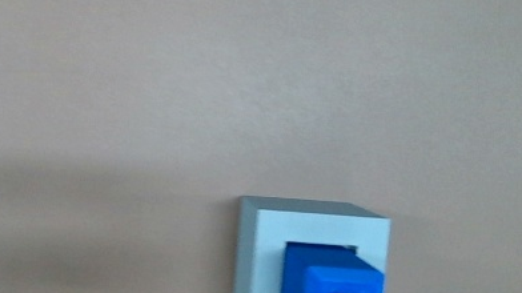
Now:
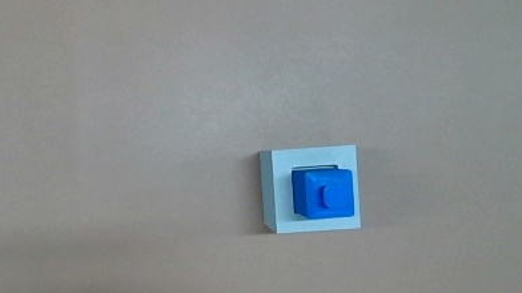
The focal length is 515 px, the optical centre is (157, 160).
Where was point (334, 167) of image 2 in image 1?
[353, 253]
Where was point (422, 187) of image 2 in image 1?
[467, 280]
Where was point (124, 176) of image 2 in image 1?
[40, 203]
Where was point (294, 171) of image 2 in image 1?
[291, 247]
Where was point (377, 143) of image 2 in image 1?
[414, 208]
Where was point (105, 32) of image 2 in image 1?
out of view
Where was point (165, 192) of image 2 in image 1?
[97, 234]
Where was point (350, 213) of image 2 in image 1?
out of view
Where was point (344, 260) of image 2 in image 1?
out of view
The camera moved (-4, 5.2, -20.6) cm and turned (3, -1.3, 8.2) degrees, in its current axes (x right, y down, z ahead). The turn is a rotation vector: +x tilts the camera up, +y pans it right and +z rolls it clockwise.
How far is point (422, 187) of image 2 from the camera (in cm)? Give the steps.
Same point in image 1: (467, 280)
Lens distortion: small
With the camera's turn undone = (467, 280) rotated by (-3, 1.3, -8.2) degrees = (503, 263)
Parallax in x = 503 − 422 = 81 px
Pixels from centre = 503 − 157 = 346 px
Depth = (focal length × move right − pixels from centre × move ahead) ÷ parallax = (515 × (-4) − 346 × (-20.6)) ÷ 81 = (-2060 − (-7127.6)) ÷ 81 = 5067.6 ÷ 81 = 62.6 cm
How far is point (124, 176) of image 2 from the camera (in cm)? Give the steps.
Same point in image 1: (40, 203)
Lens distortion: small
With the camera's turn undone = (40, 203) rotated by (-3, 1.3, -8.2) degrees = (61, 245)
Parallax in y = 245 − 176 = 69 px
Pixels from centre = 245 − 160 = 85 px
Depth = (focal length × move down − pixels from centre × move ahead) ÷ parallax = (515 × 5.2 − 85 × (-20.6)) ÷ 69 = (2678 − (-1751)) ÷ 69 = 4429 ÷ 69 = 64.2 cm
